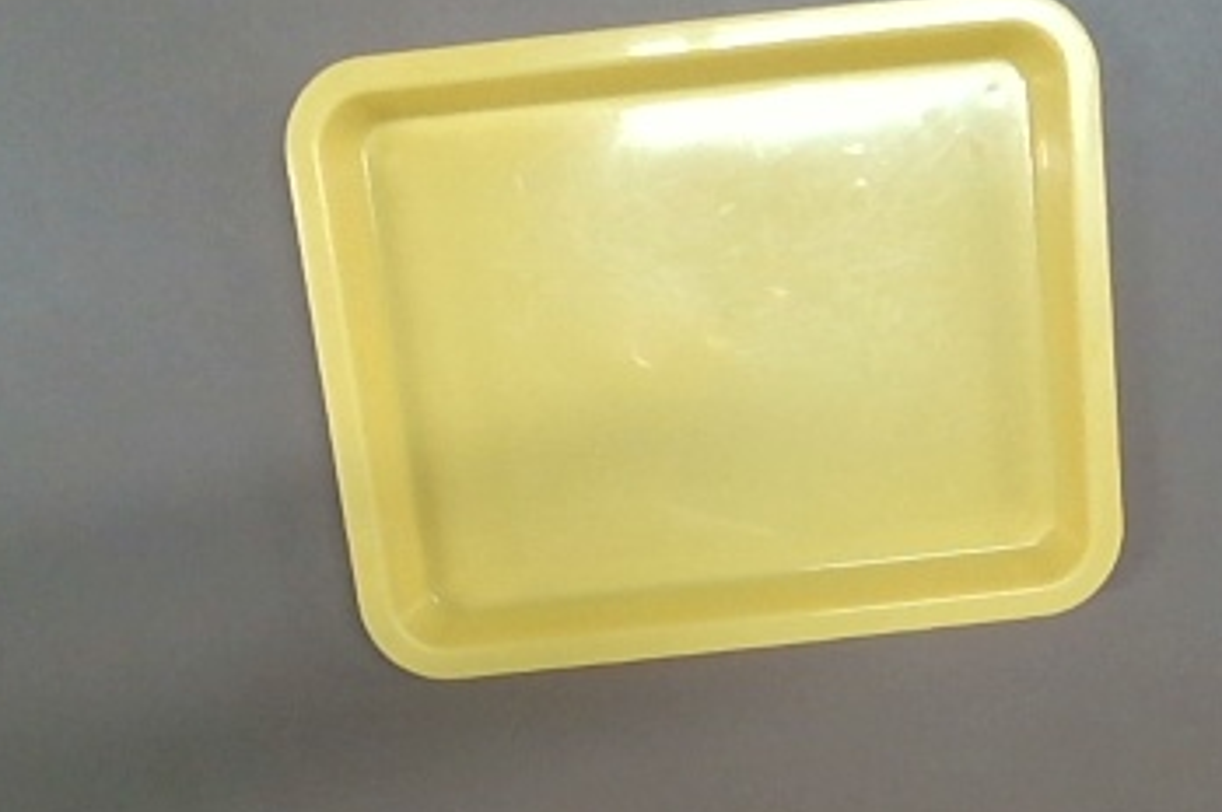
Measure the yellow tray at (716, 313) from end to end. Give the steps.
Physical size ≈ 33.4 cm
Edge pixels: (322, 376), (1109, 293)
Size in pixels = √((1109 − 322)² + (376 − 293)²) = 791 px
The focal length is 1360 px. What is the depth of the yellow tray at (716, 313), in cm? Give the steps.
Depth = focal length × physical size ÷ size in pixels = 1360 × 33.4 ÷ 791 = 57.4 cm
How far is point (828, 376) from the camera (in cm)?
59.8
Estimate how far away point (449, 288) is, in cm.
58.8
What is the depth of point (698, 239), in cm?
58.5
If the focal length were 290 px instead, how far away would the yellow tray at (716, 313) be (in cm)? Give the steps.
Depth = focal length × physical size ÷ size in pixels = 290 × 33.4 ÷ 791 = 12.2 cm
